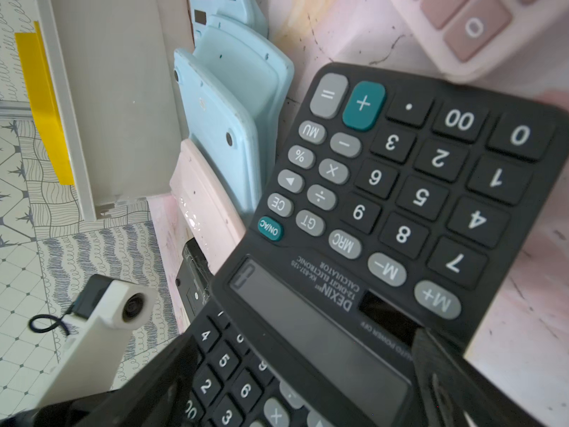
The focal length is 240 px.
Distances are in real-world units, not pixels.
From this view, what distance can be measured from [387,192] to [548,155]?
58 mm

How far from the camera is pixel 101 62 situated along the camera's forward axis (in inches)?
9.47

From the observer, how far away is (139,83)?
0.261m

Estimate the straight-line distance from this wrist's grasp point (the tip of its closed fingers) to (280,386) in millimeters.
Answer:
59

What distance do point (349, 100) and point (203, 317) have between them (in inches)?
6.24

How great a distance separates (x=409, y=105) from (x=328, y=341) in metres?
0.110

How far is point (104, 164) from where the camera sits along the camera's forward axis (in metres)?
0.245

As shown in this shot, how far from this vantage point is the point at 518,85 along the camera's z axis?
9.3 centimetres

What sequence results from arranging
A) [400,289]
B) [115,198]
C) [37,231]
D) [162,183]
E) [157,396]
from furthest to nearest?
[37,231], [162,183], [115,198], [400,289], [157,396]

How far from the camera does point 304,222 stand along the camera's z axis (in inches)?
5.09

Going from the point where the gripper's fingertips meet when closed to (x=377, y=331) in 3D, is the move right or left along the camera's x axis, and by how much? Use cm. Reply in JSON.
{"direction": "right", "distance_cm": 3.3}

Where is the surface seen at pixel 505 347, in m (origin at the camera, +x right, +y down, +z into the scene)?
(0.111, 0.063, 0.113)

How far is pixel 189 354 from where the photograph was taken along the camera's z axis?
95mm

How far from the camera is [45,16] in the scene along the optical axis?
0.693ft

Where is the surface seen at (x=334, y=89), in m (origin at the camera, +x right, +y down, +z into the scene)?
(0.028, -0.064, 0.129)

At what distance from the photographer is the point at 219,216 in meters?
0.195

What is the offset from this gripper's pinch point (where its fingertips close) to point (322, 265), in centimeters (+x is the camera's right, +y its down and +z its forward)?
(1.2, -2.4, 2.5)

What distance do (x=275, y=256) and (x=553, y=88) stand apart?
0.457ft

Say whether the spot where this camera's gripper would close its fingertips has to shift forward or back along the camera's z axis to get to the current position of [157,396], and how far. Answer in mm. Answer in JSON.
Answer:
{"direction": "back", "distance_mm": 20}

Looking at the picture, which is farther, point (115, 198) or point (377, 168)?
point (115, 198)

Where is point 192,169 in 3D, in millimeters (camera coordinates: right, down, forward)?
(-79, -37, 216)

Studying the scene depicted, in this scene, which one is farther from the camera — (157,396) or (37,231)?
(37,231)

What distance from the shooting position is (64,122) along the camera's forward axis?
0.225m

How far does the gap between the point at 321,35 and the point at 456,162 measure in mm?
130

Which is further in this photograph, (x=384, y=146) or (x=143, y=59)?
(x=143, y=59)

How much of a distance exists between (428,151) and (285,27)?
160 millimetres

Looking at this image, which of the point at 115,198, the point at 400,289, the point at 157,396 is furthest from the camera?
the point at 115,198
